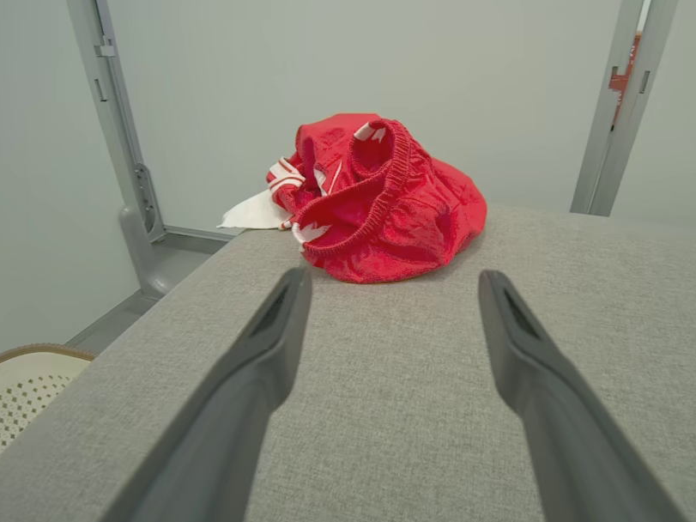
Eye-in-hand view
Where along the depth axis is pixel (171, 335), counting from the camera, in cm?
32.1
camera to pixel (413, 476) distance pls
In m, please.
0.211
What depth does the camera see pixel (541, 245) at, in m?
0.390
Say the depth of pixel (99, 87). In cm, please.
69.5
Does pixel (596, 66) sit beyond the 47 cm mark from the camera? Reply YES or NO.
YES
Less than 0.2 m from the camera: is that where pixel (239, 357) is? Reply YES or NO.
YES
